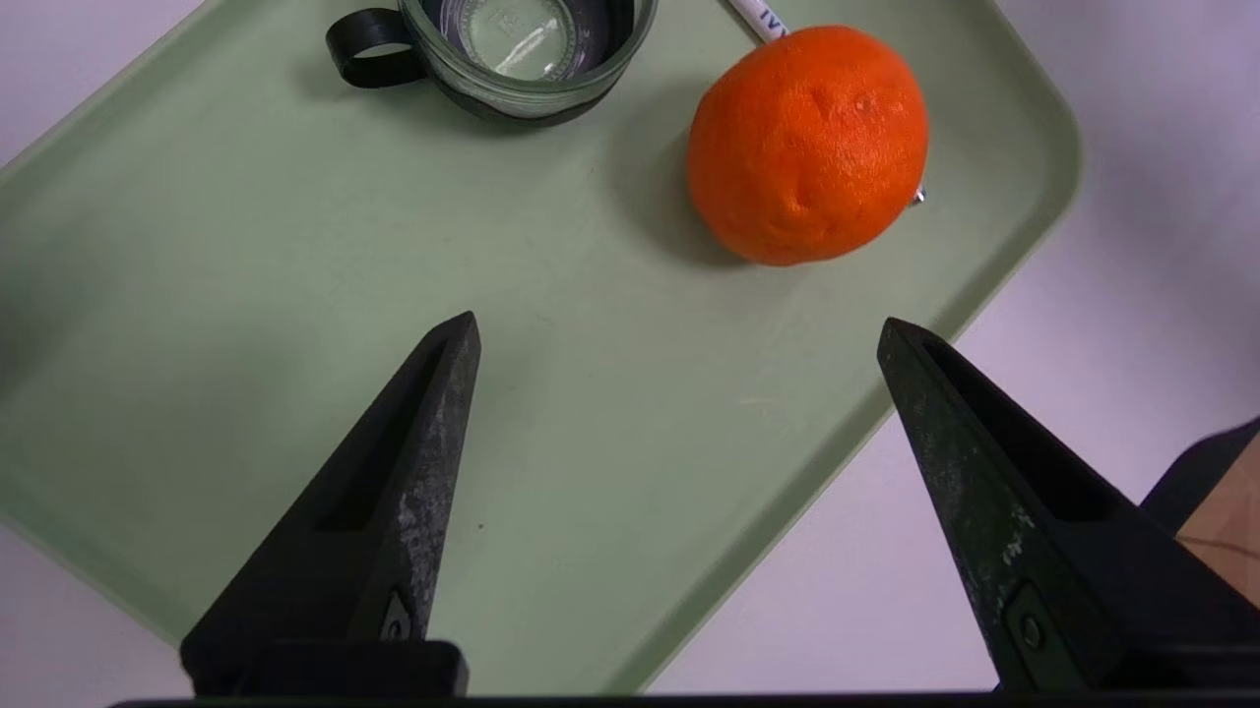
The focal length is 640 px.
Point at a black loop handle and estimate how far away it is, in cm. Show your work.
Pixel: (369, 28)
Endpoints: (336, 64), (412, 36)
Size in pixels = √((412 − 336)² + (64 − 36)²) = 81 px
Physical size ≈ 2.4 cm
Depth = focal length × physical size / size in pixels = 640 × 2.4 / 81 = 19.0 cm
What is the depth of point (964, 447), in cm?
9.3
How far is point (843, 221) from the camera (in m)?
0.19
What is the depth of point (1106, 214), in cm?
29.1
